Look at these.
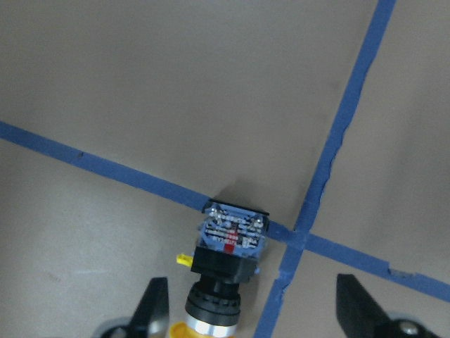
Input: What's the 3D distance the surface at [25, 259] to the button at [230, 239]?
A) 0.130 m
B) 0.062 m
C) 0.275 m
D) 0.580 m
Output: A
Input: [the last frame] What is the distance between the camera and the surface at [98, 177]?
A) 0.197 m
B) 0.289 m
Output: A
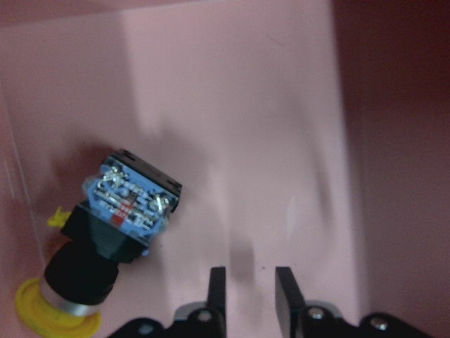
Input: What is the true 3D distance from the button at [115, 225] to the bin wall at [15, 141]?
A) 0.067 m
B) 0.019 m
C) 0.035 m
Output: A
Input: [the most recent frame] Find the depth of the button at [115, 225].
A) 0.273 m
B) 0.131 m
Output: B
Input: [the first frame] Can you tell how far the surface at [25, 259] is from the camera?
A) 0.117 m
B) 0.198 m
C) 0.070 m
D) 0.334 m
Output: B
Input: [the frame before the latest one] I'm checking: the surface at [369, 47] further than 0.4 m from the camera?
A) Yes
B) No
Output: B
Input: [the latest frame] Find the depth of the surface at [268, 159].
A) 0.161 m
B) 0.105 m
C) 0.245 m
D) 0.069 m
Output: A
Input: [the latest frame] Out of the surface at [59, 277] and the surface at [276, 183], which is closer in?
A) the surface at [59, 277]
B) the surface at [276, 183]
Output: A
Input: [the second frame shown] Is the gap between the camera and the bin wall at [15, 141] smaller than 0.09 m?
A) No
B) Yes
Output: A
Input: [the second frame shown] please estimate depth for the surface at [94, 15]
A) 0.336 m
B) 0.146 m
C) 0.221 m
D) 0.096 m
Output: B
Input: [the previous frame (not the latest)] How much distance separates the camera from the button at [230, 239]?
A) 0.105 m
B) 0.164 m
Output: B
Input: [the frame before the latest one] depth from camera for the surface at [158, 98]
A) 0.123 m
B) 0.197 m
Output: B
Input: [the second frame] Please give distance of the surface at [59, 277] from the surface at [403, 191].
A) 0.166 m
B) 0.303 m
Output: A
